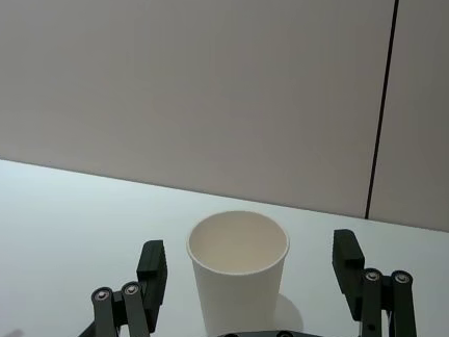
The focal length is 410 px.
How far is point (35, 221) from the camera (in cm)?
60.1
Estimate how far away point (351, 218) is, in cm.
59.7
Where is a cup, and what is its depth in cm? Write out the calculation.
Location: (237, 277)
Endpoints: (194, 277), (283, 265)
Size in the image = sqrt((283 - 194)^2 + (277 - 265)^2) = 90 px
Actual size ≈ 8.1 cm
Depth = focal length * actual size / size in the image = 410 * 8.1 / 90 = 36.9 cm
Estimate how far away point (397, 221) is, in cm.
58.7
